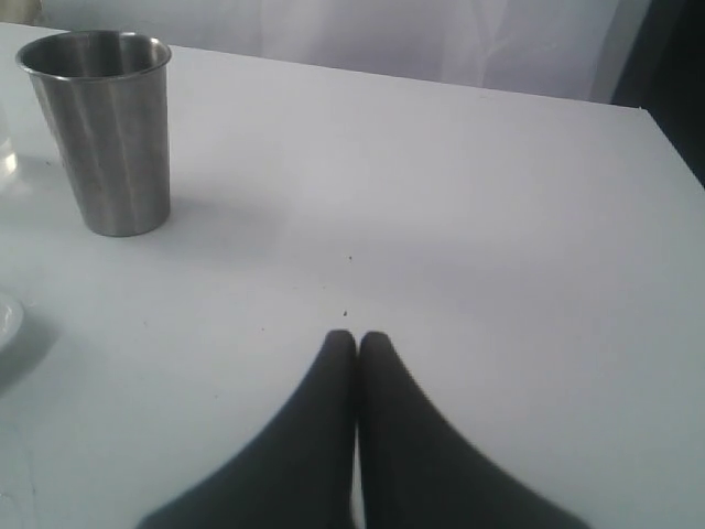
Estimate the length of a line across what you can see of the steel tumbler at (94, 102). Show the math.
Physical size ≈ 13.8 cm
Edges: (94, 31), (94, 231)
Size in the image = 231 − 31 = 200 px
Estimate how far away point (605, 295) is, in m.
0.39
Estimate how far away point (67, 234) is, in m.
0.40
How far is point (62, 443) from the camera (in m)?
0.27
